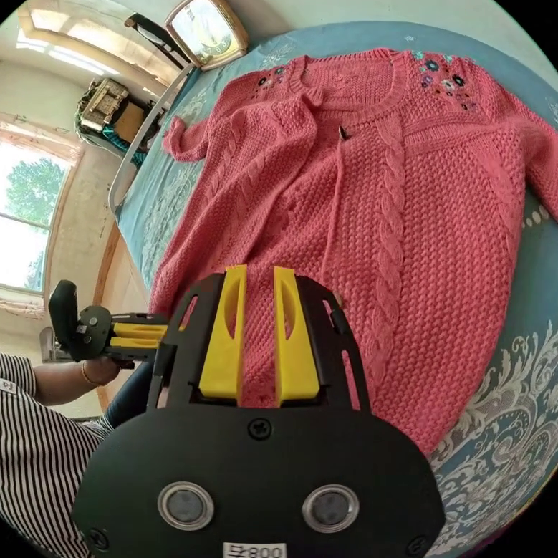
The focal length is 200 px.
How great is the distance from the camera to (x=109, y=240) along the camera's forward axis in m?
2.203

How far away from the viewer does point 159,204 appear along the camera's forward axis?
450mm

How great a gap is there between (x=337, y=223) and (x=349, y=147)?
0.097 meters

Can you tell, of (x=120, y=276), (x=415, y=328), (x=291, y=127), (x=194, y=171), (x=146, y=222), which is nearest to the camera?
(x=415, y=328)

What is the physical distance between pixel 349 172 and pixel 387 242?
8.7 cm

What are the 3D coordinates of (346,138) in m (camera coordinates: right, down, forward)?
(0.086, -0.169, 0.201)

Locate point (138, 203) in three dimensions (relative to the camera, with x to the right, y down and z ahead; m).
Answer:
(-0.476, -0.260, 0.545)

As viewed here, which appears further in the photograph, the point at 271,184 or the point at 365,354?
the point at 271,184

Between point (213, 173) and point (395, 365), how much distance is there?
14.71 inches

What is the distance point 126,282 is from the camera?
1.877 metres

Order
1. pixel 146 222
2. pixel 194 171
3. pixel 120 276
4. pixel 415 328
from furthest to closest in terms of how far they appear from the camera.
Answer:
pixel 120 276 → pixel 146 222 → pixel 194 171 → pixel 415 328

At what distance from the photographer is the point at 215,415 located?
46mm

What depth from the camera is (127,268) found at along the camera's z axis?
1.925 meters

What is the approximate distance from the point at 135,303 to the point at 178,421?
2.160 meters

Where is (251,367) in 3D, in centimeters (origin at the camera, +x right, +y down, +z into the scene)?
(-2.9, 9.9, 21.2)

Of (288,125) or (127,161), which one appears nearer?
(288,125)

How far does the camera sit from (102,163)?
5.221ft

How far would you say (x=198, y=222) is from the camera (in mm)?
269

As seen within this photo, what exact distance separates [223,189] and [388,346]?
274 millimetres

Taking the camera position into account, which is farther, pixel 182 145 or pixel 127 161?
pixel 127 161

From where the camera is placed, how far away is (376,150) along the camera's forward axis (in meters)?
0.180

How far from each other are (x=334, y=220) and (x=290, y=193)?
0.064 m

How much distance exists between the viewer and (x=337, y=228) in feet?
0.637
